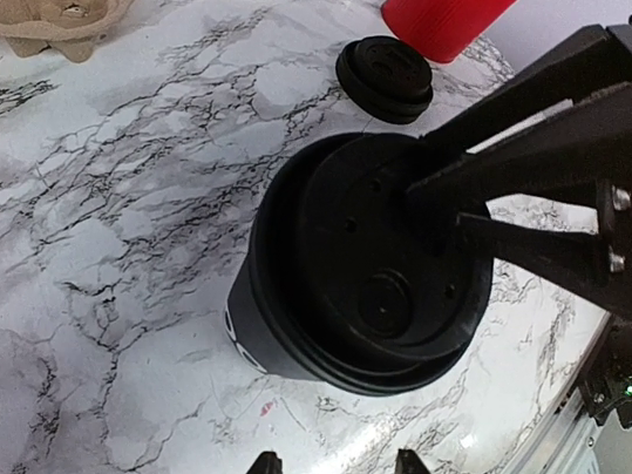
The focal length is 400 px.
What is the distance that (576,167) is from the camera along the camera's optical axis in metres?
0.073

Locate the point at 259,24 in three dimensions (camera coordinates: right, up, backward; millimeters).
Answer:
(-49, 183, -306)

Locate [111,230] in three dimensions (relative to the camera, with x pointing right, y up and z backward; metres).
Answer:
(-0.112, 0.005, -0.198)

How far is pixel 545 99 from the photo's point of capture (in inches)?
4.19

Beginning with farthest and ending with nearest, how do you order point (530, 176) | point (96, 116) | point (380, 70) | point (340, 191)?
point (380, 70), point (96, 116), point (340, 191), point (530, 176)

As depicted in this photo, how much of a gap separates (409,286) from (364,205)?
26 millimetres

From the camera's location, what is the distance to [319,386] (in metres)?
0.213

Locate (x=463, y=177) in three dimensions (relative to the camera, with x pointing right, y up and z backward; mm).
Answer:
(39, 16, -99)

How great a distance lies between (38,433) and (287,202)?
16.7 cm

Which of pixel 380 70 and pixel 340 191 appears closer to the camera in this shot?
pixel 340 191

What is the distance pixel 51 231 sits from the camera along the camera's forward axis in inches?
7.18

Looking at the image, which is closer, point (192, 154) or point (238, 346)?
point (238, 346)

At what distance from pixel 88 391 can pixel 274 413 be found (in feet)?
0.323

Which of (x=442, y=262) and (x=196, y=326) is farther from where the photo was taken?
(x=196, y=326)

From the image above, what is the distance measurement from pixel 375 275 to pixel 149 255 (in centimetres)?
14.2

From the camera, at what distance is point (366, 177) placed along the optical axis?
0.116 meters

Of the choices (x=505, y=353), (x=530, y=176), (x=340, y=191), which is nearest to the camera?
(x=530, y=176)

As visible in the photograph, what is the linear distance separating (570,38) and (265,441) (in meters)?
0.224

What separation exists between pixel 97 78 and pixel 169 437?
22.5cm

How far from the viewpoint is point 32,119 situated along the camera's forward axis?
0.197 m

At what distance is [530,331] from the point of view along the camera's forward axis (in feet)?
0.999

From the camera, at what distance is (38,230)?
0.179 metres

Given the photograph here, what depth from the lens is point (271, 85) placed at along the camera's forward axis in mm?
283
